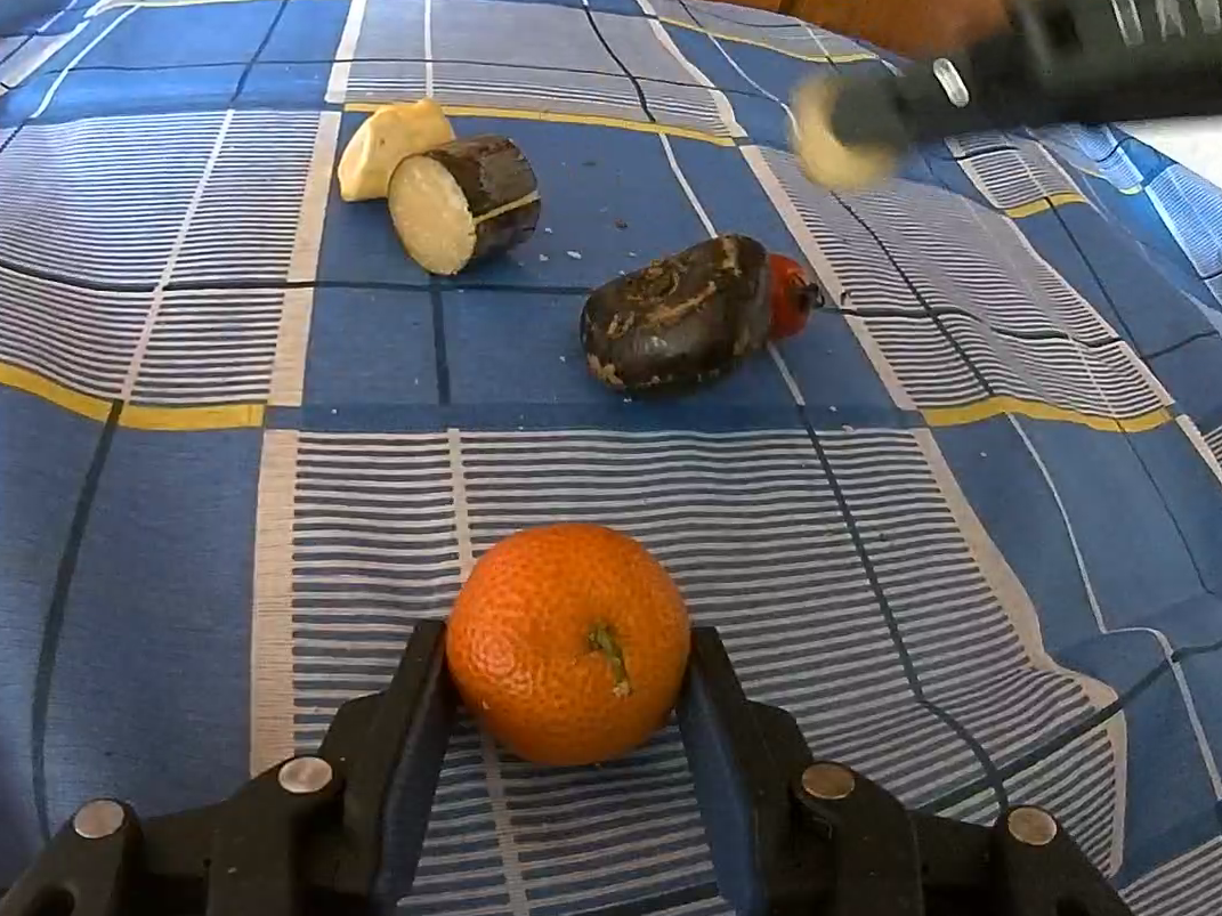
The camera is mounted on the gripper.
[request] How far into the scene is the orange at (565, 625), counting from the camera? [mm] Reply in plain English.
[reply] The camera is separated from the orange at (565, 625) by 100 millimetres.
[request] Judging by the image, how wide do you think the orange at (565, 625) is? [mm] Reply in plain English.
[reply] Edge to edge, the orange at (565, 625) spans 37 millimetres.
